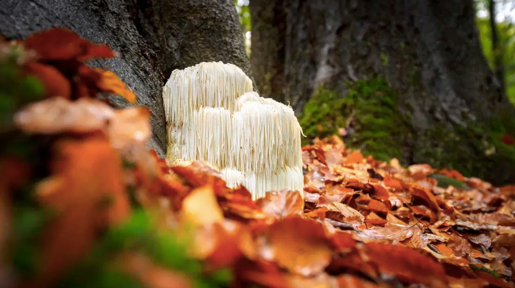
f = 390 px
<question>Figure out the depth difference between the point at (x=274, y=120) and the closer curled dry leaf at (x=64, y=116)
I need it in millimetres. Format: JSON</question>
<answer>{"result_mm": 277}</answer>
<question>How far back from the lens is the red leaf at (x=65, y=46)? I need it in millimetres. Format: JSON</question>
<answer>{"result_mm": 354}</answer>
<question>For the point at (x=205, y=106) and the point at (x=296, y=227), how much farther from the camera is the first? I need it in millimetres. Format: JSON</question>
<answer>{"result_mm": 223}</answer>
